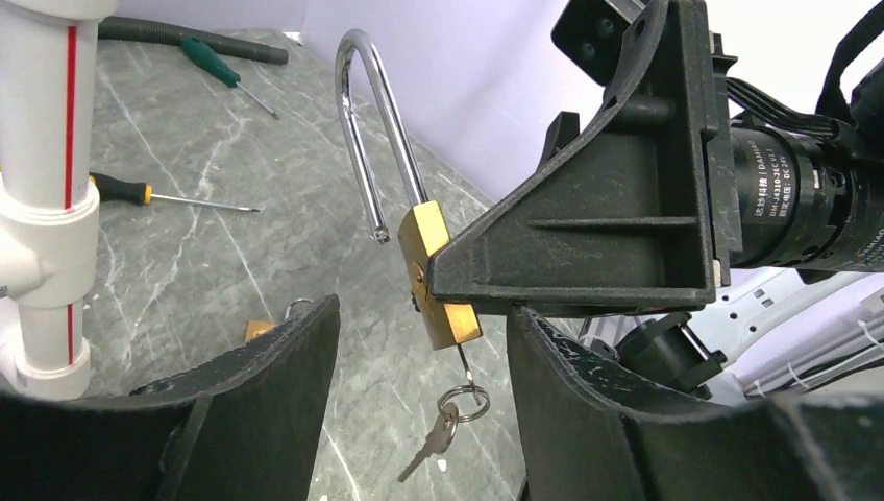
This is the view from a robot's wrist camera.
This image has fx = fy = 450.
How much do the fingers need to go left or right to get in line with the brass padlock @ [449, 318]?
=> From here, 9 millimetres right.
